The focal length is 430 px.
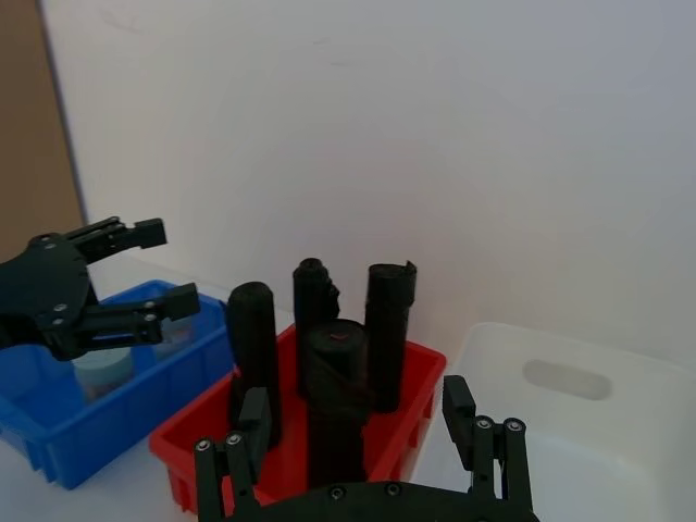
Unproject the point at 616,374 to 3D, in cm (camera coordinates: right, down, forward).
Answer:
(25.0, 10.5, 39.2)

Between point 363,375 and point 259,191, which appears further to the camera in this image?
point 259,191

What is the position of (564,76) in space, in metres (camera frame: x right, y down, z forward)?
(0.203, -0.171, 0.392)

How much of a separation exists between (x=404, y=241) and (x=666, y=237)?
264 mm

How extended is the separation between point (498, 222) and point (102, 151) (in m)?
0.693

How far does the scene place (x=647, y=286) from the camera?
1.366 feet

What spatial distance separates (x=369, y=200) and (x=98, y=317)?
1.205ft

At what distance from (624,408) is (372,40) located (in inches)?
17.73

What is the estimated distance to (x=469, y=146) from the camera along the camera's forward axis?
45.5cm

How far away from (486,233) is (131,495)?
42.9 centimetres

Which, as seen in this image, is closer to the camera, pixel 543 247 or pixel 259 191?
pixel 543 247

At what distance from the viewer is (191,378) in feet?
1.498

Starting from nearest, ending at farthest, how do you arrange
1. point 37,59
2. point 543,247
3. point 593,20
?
point 593,20 → point 543,247 → point 37,59

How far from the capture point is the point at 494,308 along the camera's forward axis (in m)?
0.503

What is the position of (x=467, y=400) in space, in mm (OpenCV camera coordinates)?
(42, 48, 148)

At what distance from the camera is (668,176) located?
1.243ft

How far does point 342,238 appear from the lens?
57.5 centimetres

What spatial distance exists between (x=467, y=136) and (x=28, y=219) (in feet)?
2.469

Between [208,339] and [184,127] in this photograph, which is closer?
[208,339]

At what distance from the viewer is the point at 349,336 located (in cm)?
31.4

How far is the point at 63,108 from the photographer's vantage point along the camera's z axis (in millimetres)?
779

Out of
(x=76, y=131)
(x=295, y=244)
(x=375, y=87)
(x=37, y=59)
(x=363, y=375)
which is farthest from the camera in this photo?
(x=76, y=131)

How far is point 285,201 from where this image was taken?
602mm
